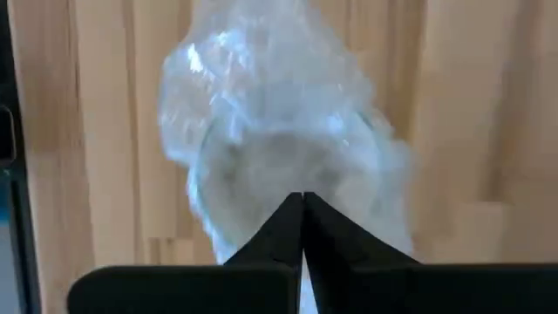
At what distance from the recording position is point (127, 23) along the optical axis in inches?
8.52

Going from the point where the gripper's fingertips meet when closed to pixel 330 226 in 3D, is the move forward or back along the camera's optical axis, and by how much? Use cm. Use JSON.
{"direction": "back", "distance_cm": 3.4}

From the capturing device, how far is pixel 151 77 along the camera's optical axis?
222mm

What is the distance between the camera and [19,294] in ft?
0.80

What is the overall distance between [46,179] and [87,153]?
0.04 m

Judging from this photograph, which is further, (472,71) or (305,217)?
(472,71)

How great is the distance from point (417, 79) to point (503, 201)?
5.17 inches

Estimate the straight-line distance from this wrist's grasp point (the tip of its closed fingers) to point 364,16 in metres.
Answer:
0.18

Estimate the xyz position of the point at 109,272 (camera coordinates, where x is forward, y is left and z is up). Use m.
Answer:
(0.034, 0.020, -0.014)

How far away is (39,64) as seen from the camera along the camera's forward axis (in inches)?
8.65

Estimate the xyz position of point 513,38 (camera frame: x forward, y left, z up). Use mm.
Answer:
(223, -187, 95)

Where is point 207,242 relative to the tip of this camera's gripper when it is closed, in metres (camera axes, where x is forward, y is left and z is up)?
(0.132, 0.072, -0.054)

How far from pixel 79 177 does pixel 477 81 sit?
1.098 feet

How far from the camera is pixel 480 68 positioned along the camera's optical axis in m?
0.23

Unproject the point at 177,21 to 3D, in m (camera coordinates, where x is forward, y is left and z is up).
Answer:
(0.217, 0.078, 0.106)

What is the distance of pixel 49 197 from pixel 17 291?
0.09 metres

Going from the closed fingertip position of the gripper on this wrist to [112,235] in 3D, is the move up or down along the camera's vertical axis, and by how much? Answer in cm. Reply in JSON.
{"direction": "down", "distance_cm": 4.7}

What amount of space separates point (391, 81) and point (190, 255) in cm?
22.1

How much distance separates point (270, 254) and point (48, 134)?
0.25 metres

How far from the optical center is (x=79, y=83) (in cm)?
22.2

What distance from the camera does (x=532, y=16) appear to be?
0.724 feet

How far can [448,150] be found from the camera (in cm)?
23.5

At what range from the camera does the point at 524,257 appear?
249mm

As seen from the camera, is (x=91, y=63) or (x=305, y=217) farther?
(x=91, y=63)
